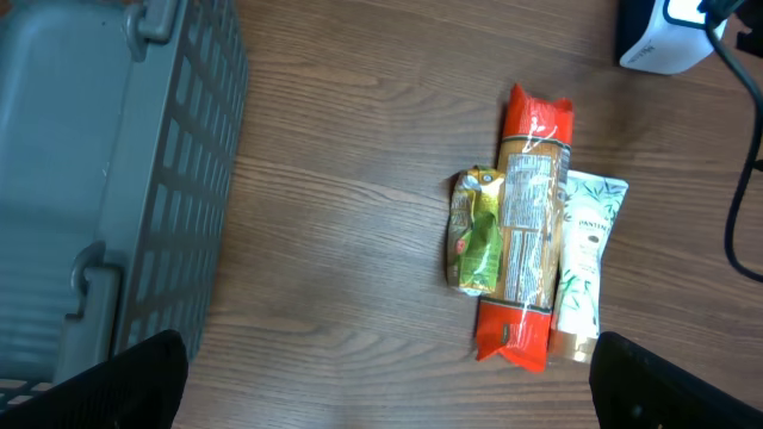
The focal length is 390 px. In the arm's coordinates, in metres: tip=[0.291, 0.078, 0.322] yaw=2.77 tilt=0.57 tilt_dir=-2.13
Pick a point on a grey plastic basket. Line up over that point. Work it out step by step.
Grey plastic basket: pixel (125, 165)
Spot straight below the gripper: (344, 278)
Gap right in the picture ≈ -0.110 m
Gap up in the picture ≈ 0.064 m
Picture right, in the arm's axes = (cos(yaw), sin(yaw)) = (cos(2.77), sin(2.77)) = (-0.932, 0.363)
Picture up, in the arm's axes = (-sin(yaw), cos(yaw)) = (-0.363, -0.932)
Move = gap right × picture right + gap up × picture up = -0.110 × (-0.932, 0.363) + 0.064 × (-0.363, -0.932) = (0.079, -0.100) m
Goal = tip + move = (0.291, 0.078) + (0.079, -0.100) = (0.370, -0.022) m
Distance to move = √(0.079² + (-0.100)²) = 0.127 m
Lined up to begin with (within 0.02 m)? 0.127 ≥ 0.02, so no
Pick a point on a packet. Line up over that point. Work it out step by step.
Packet: pixel (475, 240)
Spot straight below the gripper: (344, 278)
Gap right in the picture ≈ 0.128 m
Gap up in the picture ≈ 0.041 m
Picture right, in the arm's axes = (cos(yaw), sin(yaw)) = (cos(2.77), sin(2.77)) = (-0.932, 0.363)
Picture up, in the arm's axes = (-sin(yaw), cos(yaw)) = (-0.363, -0.932)
Move = gap right × picture right + gap up × picture up = 0.128 × (-0.932, 0.363) + 0.041 × (-0.363, -0.932) = (-0.134, 0.008) m
Goal = tip + move = (0.291, 0.078) + (-0.134, 0.008) = (0.157, 0.086) m
Distance to move = √((-0.134)² + 0.008²) = 0.134 m
Lined up to begin with (within 0.02 m)? 0.134 ≥ 0.02, so no
